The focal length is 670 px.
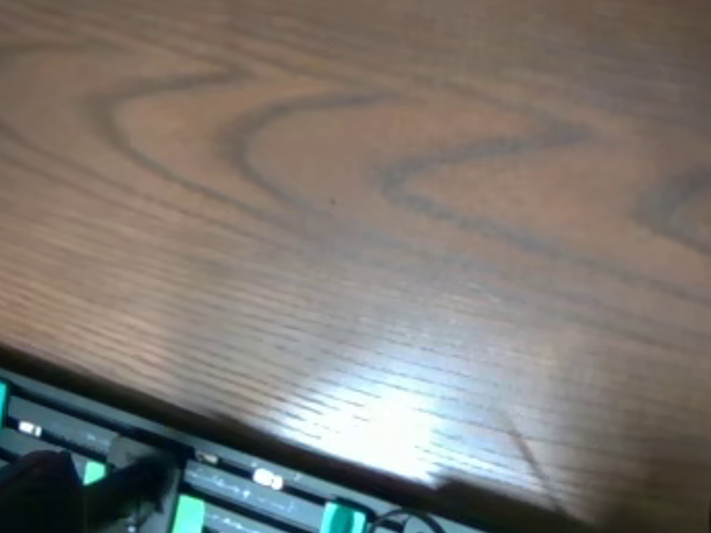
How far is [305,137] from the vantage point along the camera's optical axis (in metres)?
0.382

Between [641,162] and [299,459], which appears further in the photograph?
[299,459]

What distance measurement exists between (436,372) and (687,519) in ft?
0.461

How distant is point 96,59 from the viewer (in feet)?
1.398

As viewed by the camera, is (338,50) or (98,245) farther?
(98,245)

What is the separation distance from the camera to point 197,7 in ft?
1.327

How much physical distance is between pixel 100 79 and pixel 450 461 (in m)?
0.311

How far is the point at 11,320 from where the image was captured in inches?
17.47

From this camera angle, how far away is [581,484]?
335mm

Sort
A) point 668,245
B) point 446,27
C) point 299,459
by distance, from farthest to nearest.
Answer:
1. point 299,459
2. point 446,27
3. point 668,245

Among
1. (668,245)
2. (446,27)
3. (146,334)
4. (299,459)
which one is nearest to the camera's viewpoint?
(668,245)

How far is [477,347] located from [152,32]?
27.2 cm

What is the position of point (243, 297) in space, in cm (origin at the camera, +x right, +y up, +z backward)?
(-6.4, -1.8, -39.3)

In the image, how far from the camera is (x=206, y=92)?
0.402m

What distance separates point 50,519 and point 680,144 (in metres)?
0.319

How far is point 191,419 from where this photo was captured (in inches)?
15.86

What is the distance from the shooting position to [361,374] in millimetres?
371

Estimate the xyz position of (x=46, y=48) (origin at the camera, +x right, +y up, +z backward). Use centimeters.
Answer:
(-19.8, 14.0, -43.8)

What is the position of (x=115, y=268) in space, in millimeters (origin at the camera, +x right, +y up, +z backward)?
(-147, -1, -420)

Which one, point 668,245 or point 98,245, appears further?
point 98,245

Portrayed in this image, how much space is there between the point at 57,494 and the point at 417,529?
0.271m

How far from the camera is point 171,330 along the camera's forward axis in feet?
1.337

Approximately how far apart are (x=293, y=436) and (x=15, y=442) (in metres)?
0.174
